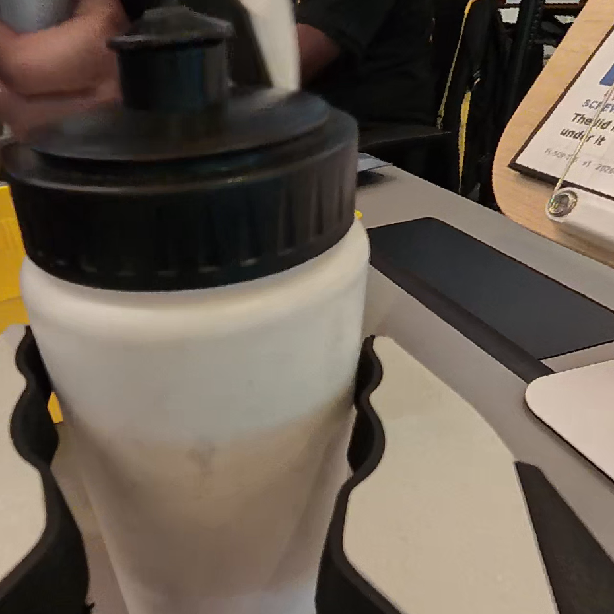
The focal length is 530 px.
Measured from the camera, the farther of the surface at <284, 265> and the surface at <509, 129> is the surface at <509, 129>.
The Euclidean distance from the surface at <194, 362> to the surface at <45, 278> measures 3.1 centimeters.
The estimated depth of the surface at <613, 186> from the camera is 27.1 centimeters.
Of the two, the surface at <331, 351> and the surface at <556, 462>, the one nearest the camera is the surface at <331, 351>.
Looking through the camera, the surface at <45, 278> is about 8.8 centimeters away.
